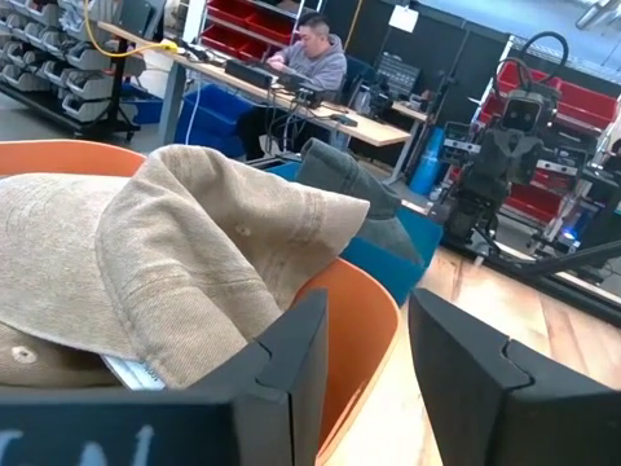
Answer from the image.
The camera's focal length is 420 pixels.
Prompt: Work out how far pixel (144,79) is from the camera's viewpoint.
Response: 3.67 metres.

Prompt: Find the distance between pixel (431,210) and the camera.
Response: 0.82 metres.

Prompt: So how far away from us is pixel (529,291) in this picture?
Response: 0.69 metres.

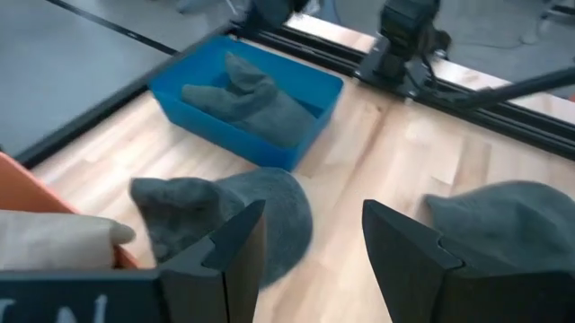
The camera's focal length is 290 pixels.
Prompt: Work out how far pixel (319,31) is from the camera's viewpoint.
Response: 0.70 metres.

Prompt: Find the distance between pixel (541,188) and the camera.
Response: 0.39 metres.

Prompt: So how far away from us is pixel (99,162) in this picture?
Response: 0.42 metres.

